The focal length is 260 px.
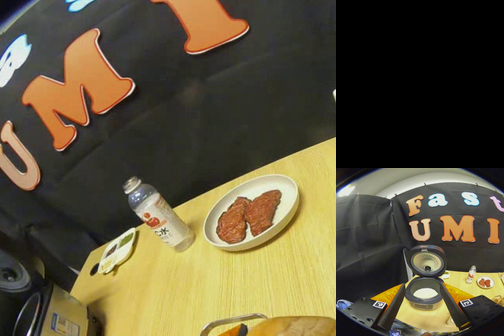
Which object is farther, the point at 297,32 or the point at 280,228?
the point at 297,32

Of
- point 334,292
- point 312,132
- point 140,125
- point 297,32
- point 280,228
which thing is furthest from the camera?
point 140,125

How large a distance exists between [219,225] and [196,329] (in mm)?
230

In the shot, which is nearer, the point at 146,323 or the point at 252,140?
the point at 146,323

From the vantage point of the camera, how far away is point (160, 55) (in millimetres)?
592

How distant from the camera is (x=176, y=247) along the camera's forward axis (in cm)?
50.5

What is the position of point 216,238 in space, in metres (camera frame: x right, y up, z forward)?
(0.086, -0.146, 0.440)

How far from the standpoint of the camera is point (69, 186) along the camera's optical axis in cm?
89.3

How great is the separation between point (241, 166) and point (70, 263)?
114.4 centimetres

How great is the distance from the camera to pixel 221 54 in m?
0.549

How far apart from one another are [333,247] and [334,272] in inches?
1.84

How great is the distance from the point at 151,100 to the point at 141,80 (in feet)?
0.233

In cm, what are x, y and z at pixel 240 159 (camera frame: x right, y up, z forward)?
(19.3, 2.6, 65.5)

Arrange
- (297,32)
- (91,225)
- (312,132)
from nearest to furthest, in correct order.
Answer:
(297,32), (312,132), (91,225)

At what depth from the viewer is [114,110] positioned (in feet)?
2.293

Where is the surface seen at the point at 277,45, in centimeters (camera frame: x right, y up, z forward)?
(21.0, 34.1, 49.6)

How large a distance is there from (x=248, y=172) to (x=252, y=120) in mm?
157

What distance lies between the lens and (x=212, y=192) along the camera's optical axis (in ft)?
2.156

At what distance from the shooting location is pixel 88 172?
2.731 ft

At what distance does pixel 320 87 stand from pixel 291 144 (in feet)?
0.620

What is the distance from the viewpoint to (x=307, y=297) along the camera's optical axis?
217 millimetres

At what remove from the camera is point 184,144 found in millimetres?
688

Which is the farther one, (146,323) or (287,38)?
(287,38)
